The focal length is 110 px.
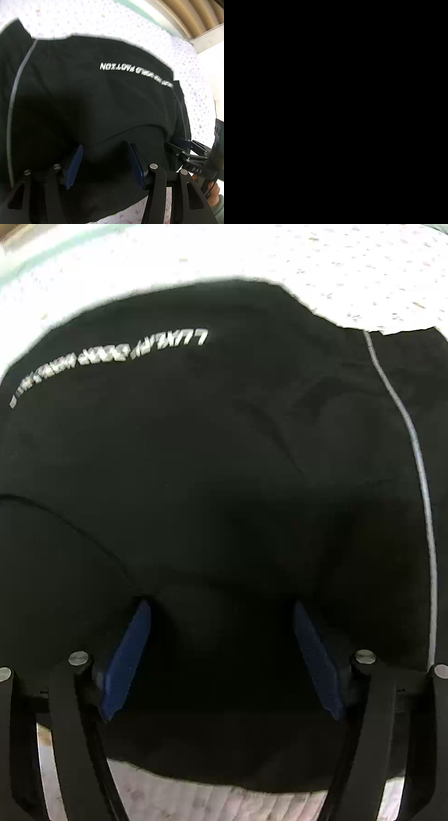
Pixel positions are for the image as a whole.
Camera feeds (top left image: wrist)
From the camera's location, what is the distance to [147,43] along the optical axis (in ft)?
1.25

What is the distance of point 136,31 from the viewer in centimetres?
36.3

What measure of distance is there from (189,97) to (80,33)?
57.0 cm

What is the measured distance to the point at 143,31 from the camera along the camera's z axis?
0.40 metres

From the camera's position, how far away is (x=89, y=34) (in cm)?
22.2

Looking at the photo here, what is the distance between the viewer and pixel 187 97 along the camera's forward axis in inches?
17.60

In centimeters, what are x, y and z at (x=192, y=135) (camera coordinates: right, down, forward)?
(39.7, 10.8, 40.4)

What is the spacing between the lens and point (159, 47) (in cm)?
43.2

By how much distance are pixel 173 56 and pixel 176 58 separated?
4.3 centimetres

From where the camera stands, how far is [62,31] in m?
0.18

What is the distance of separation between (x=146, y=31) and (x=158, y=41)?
84 mm

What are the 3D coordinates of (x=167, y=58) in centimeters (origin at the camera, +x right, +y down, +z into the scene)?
(28.9, -27.7, 44.6)

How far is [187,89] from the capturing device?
47.0 cm
